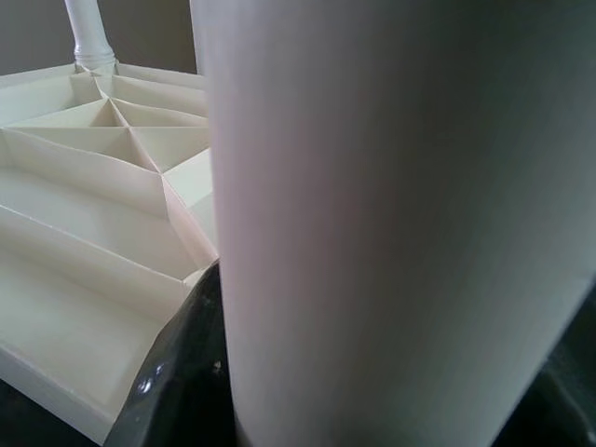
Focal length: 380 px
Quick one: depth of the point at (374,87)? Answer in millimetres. around 44mm
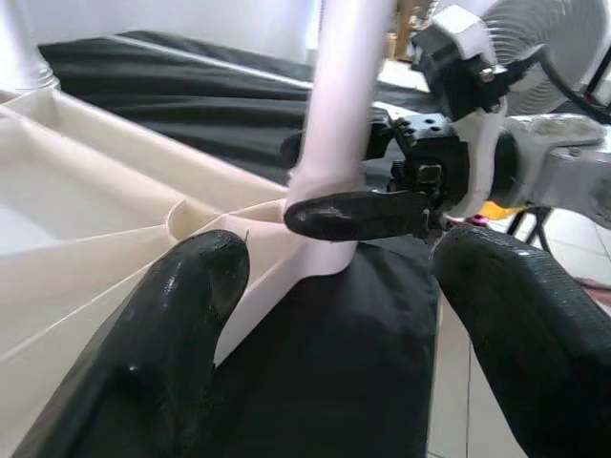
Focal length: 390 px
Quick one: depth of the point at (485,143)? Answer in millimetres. around 206mm
